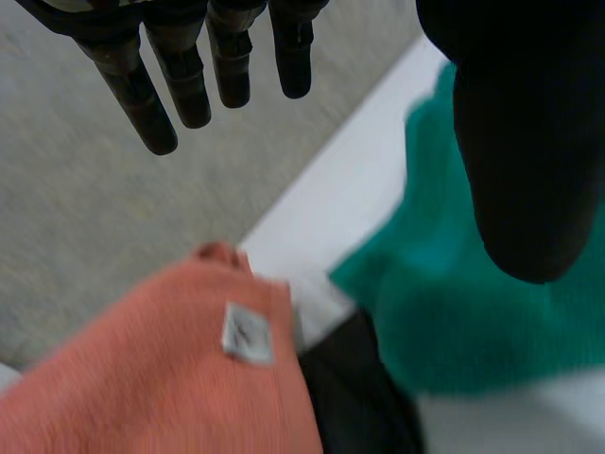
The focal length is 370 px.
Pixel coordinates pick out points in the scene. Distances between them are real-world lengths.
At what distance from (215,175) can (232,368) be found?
38.1cm

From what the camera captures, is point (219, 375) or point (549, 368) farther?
point (219, 375)

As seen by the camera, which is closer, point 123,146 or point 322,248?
point 322,248

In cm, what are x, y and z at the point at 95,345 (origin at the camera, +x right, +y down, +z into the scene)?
(-11.0, 6.1, 19.4)

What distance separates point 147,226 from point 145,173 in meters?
0.073

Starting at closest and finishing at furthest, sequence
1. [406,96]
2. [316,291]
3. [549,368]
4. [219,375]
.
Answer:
[549,368] → [219,375] → [316,291] → [406,96]

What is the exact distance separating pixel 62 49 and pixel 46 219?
0.211 m

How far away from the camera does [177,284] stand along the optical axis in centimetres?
25.5

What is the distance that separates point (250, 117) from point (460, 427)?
0.483 metres

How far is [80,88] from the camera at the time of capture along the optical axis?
461 mm

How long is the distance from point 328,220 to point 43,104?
0.376 metres

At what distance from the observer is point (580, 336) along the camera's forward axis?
0.157 meters

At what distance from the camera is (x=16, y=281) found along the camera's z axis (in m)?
0.469

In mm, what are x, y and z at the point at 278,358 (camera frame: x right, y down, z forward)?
(-15, 78, 225)

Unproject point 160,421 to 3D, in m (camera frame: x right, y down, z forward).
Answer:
(-0.067, 0.089, 0.172)

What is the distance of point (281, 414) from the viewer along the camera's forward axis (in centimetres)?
18.5

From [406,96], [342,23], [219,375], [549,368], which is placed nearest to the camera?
[549,368]

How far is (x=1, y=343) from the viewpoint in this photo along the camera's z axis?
1.556 feet

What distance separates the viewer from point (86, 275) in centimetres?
49.8

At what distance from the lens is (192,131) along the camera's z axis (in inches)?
20.47

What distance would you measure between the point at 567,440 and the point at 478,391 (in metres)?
0.039

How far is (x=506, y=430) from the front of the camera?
15.3cm

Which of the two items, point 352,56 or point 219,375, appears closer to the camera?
point 219,375
